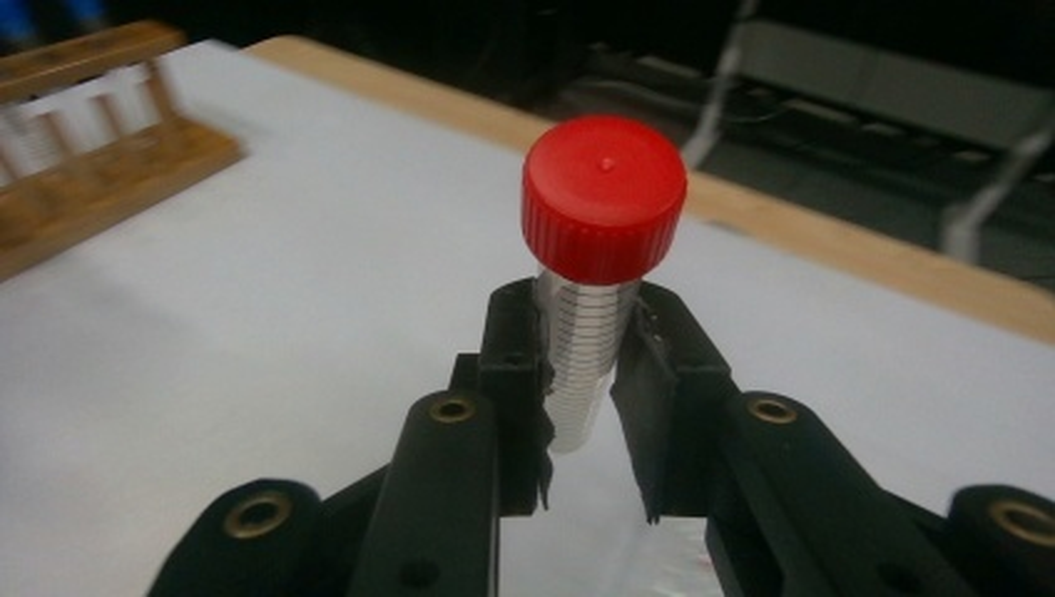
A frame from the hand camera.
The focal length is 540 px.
the red cap at [603, 165] width across: 1.7 cm
